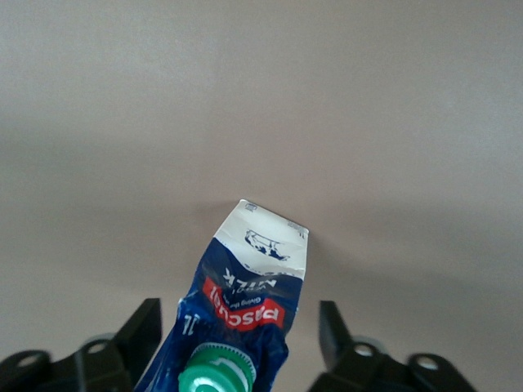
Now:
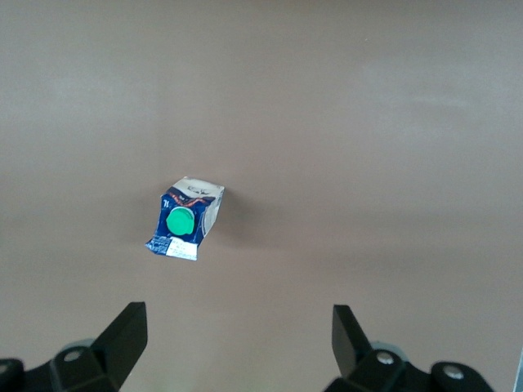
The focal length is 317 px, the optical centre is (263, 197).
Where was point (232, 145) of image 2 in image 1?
[340, 159]
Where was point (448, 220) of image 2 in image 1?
out of view
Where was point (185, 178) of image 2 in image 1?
[243, 204]
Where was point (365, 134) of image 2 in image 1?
out of view
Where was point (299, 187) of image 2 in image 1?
[449, 258]
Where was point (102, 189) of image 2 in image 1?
[101, 193]
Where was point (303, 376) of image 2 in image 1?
out of view
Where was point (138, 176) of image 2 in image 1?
[162, 184]
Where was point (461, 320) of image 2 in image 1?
out of view
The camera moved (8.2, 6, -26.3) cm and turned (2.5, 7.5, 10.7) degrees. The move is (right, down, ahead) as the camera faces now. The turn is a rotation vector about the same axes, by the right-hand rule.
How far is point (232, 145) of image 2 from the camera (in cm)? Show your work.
Match in image 1: (340, 159)
Lens distortion: small
Corrected for the turn = (340, 159) rotated by (-2.5, -7.5, -10.7) degrees = (290, 164)
Disparity in x = 290 − 232 = 58 px
Pixels from centre = 290 − 263 = 27 px
Depth = (focal length × move right − pixels from centre × move ahead) ÷ disparity = (317 × 8.2 − 27 × (-26.3)) ÷ 58 = (2599.4 − (-710.1)) ÷ 58 = 3309.5 ÷ 58 = 57.1 cm
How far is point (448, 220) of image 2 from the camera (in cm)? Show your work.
Match in image 1: out of view, so can't triangulate
Depth ≈ 60.7 cm
